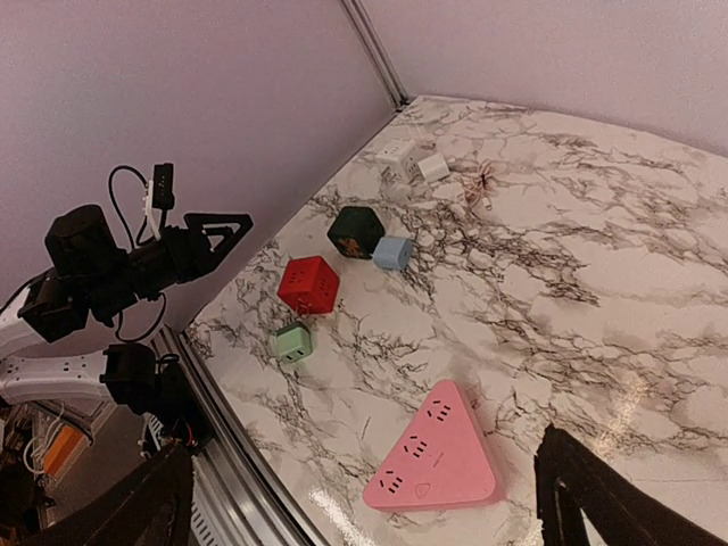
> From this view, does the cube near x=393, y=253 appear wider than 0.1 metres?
Nope.
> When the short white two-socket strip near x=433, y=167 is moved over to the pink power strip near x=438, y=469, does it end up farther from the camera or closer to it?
Closer.
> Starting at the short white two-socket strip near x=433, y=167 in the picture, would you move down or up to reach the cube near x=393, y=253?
Down.
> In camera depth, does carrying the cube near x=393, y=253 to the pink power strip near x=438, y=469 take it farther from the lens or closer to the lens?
Closer.
